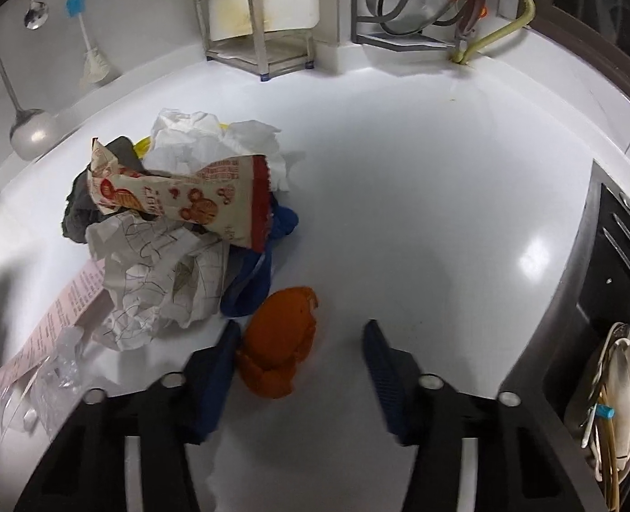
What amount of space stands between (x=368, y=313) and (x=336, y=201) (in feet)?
0.248

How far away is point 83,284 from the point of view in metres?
0.130

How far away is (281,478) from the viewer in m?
0.090

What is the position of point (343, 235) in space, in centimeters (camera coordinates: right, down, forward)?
(1.6, -1.2, 15.9)

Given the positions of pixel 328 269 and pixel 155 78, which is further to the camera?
pixel 155 78

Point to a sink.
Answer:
(616, 295)

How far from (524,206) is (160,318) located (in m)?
0.258

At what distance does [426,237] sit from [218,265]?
118 mm

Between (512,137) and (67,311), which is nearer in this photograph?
(67,311)

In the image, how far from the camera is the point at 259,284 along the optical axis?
135 mm

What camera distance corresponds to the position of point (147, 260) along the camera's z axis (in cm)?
10.2

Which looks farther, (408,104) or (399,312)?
(408,104)

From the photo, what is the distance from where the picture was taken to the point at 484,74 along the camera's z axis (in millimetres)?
371

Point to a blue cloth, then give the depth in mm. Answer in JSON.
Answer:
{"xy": [255, 281], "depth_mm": 133}

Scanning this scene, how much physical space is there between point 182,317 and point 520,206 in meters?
0.242

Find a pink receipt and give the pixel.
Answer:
(51, 326)

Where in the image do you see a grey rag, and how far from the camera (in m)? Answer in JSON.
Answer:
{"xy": [78, 213], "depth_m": 0.141}

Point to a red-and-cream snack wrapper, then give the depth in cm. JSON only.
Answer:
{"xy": [182, 195], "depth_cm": 10.1}

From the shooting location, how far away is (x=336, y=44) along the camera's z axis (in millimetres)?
281

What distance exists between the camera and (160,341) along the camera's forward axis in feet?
0.404

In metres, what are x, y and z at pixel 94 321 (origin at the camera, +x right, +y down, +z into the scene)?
(-0.131, 0.038, 0.123)

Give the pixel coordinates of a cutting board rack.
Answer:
[255,10]

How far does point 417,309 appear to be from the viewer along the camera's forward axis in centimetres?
13.3
